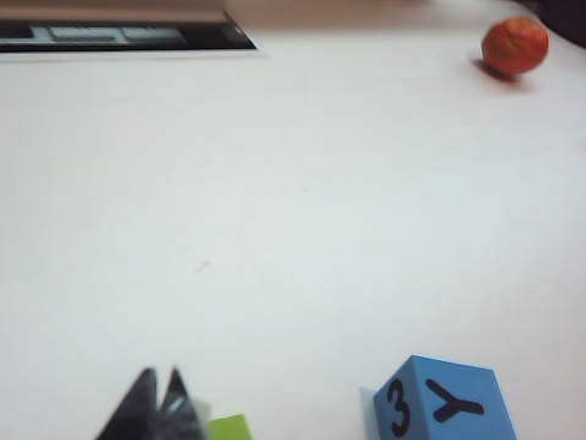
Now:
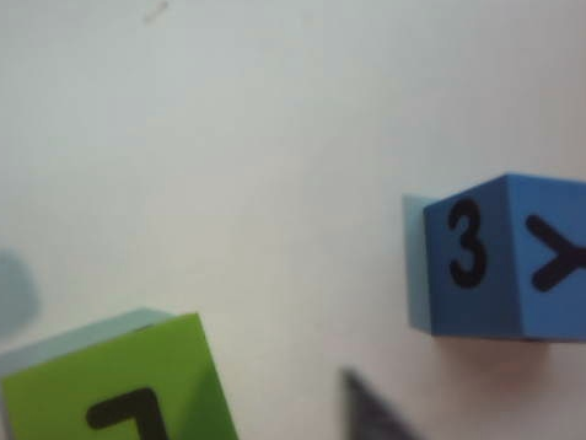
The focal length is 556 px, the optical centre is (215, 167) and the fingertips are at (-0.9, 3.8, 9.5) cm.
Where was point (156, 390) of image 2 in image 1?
out of view
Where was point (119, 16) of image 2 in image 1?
[181, 268]
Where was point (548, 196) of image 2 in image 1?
[437, 369]
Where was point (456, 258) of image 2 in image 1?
[393, 420]
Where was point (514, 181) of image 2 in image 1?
[416, 359]
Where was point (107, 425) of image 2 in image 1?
out of view
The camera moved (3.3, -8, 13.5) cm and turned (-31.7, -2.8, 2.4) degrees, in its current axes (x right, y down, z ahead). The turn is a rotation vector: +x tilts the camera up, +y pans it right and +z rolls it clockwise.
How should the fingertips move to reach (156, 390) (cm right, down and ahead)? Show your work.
In image 1: out of view, so can't triangulate
Depth ≈ 14.1 cm
Right of the camera = (x − centre x) × depth ÷ focal length = (156 − 215) × 14.1 ÷ 556 = -1.5 cm
Down from the camera = (y − centre y) × depth ÷ focal length = (390 − 167) × 14.1 ÷ 556 = 5.7 cm
From the fingertips = (right, down, depth) − fingertips = (-1.5, 5.7, 14.1) − (-0.9, 3.8, 9.5) = (-0.6, 1.9, 4.6) cm
Between the fingers? no
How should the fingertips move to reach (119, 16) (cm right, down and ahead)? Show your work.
In image 1: (181, 268)
Lens distortion: small
With the camera's turn undone = (181, 268) rotated by (31.7, 2.8, -2.4) degrees = (205, -50)
Disparity in x = 205 − 119 = 86 px
Pixels from centre = 205 − 215 = -10 px
Depth = (focal length × move right − pixels from centre × move ahead) ÷ disparity = (556 × 3.3 − (-10) × 13.5) ÷ 86 = (1834.8 − (-135)) ÷ 86 = 1969.8 ÷ 86 = 22.9 cm
Right of the camera = (x − centre x) × depth ÷ focal length = (119 − 215) × 22.9 ÷ 556 = -4.0 cm
Down from the camera = (y − centre y) × depth ÷ focal length = (16 − 167) × 22.9 ÷ 556 = -6.2 cm
From the fingertips = (right, down, depth) − fingertips = (-4.0, -6.2, 22.9) − (-0.9, 3.8, 9.5) = (-3.1, -10.0, 13.4) cm
Between the fingers? no
